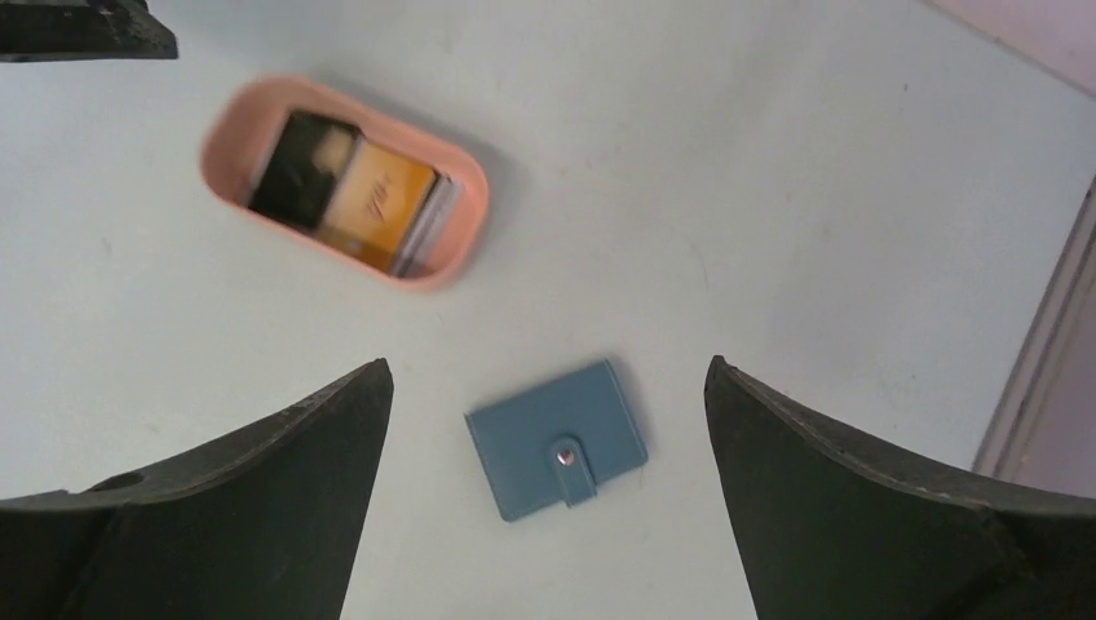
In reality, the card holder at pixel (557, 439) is 10.4 cm wide.
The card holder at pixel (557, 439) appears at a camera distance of 36.6 cm.
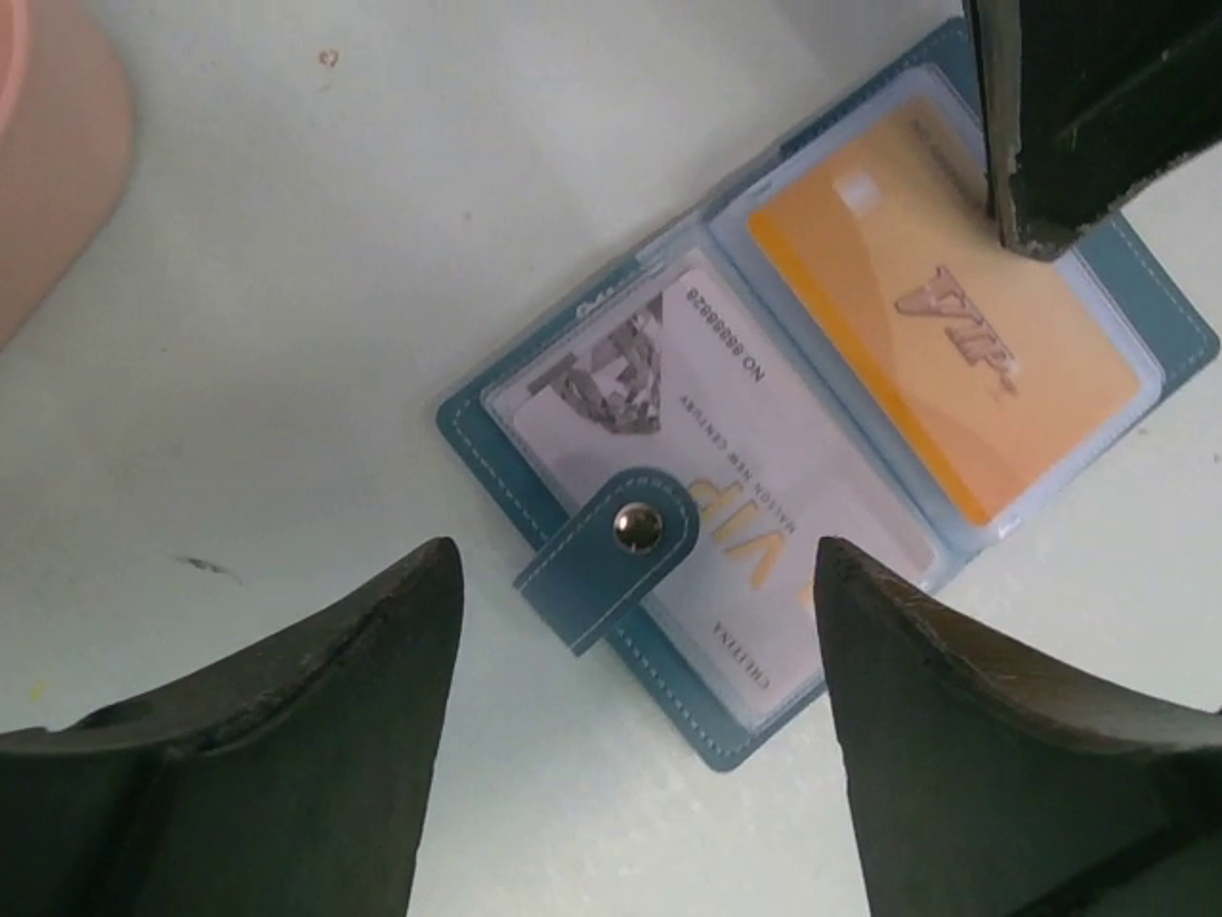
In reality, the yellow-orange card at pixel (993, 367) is 4.5 cm wide.
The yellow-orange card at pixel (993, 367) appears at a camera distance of 18.3 cm.
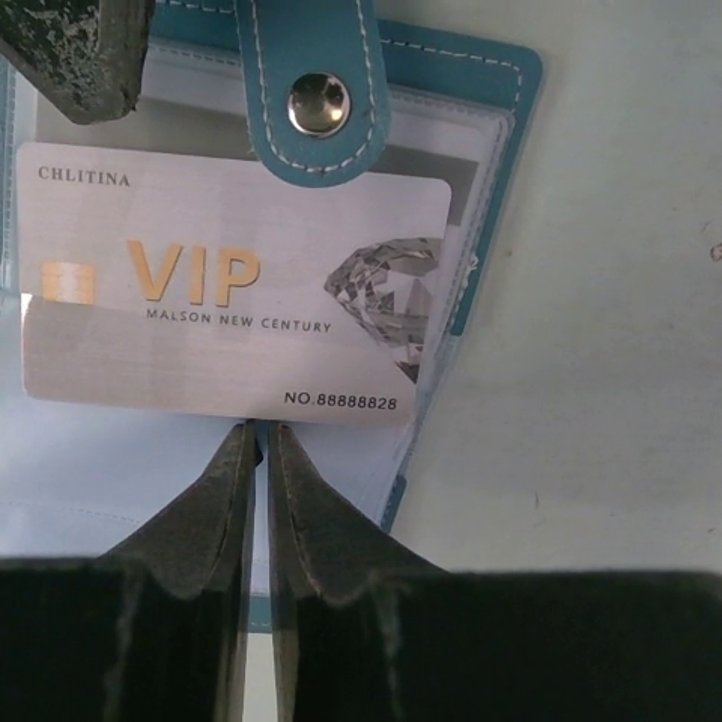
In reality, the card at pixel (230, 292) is 5.3 cm wide.
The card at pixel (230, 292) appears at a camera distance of 13.2 cm.
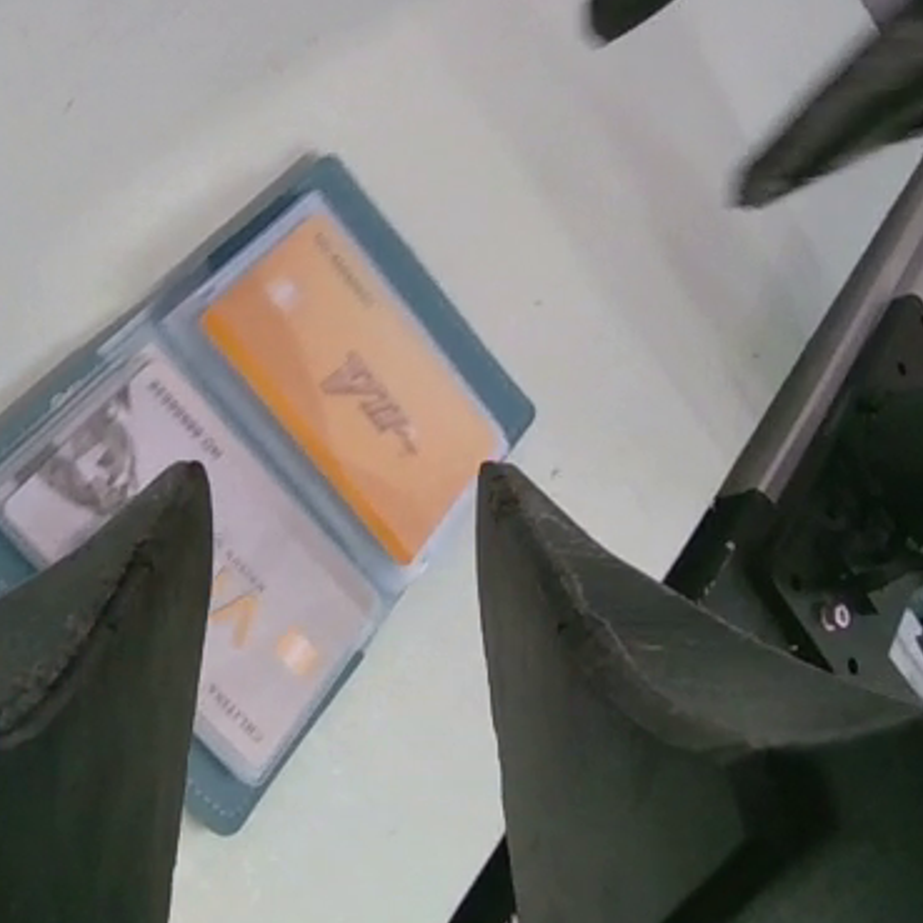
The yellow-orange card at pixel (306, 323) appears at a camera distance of 28.5 cm.
